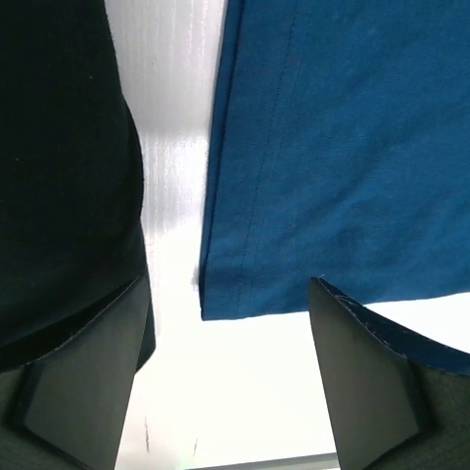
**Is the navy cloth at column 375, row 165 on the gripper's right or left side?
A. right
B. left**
A

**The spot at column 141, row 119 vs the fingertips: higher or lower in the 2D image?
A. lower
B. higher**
B

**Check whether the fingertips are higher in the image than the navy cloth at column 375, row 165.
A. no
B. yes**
A

